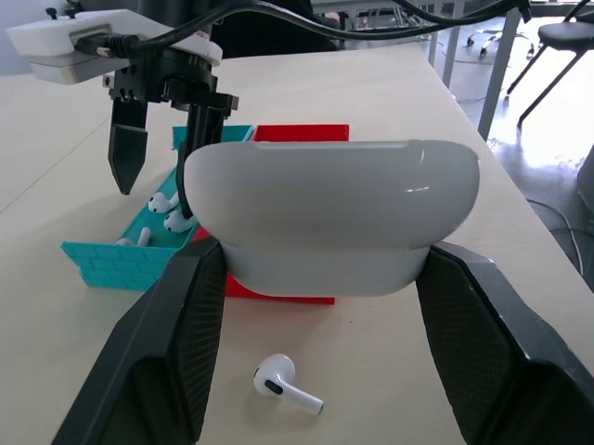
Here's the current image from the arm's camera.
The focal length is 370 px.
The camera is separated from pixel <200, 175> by 2.9in.
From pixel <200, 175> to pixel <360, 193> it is 1.2in.
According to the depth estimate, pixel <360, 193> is 2.8in from the camera.
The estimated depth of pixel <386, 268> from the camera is 3.3in.
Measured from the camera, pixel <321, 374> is 7.5in away.
